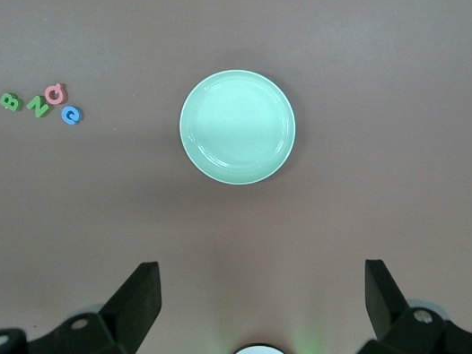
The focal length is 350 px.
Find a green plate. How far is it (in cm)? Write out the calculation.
Position in the image: (236, 118)
Endpoints: (179, 127), (294, 127)
Size in the image = 294 - 179 = 115 px
Real size ≈ 19.8 cm
Distance from the camera = focal length * real size / size in the image = 350 * 19.8 / 115 = 60.3 cm
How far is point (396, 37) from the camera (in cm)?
58.5
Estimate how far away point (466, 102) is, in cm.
60.1
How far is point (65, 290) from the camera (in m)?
0.687
